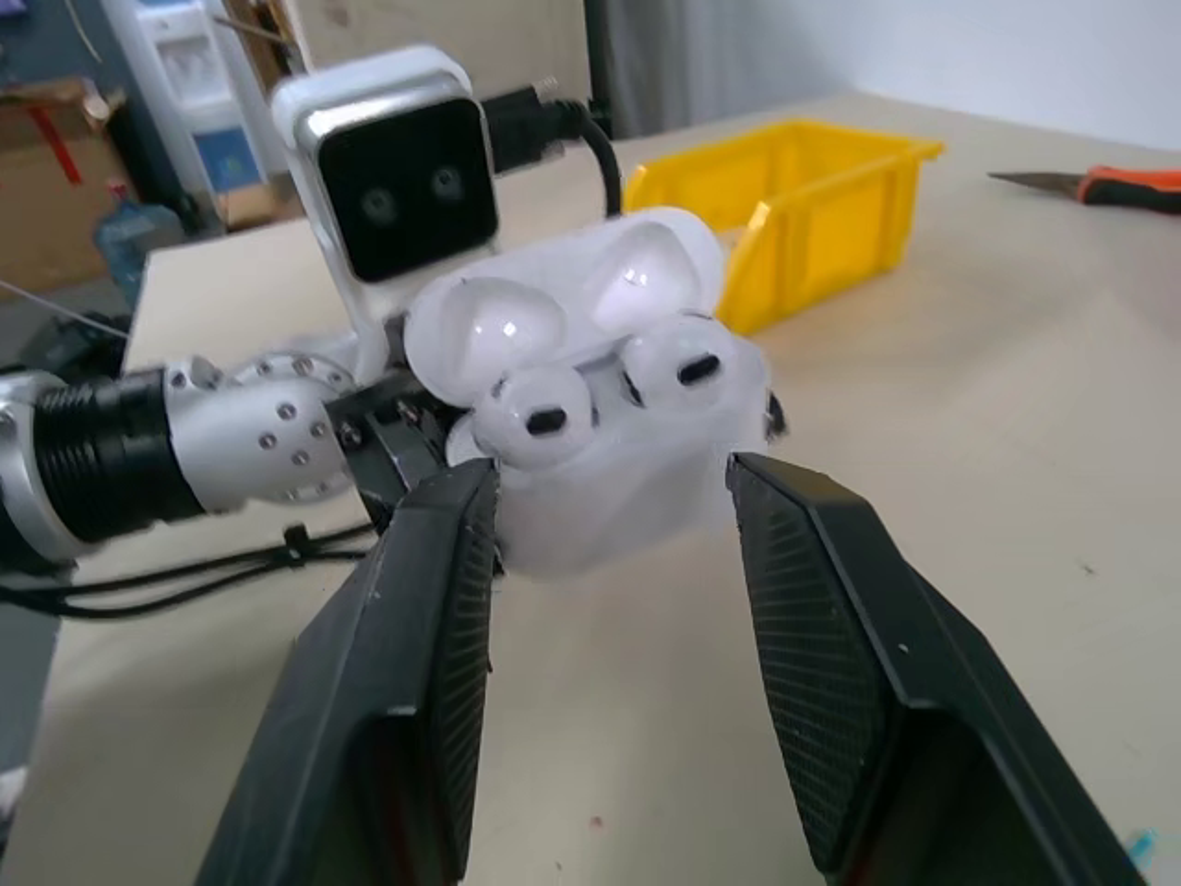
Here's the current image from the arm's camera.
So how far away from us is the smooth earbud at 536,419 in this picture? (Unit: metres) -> 0.121 metres
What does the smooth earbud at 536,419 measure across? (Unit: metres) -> 0.021 metres
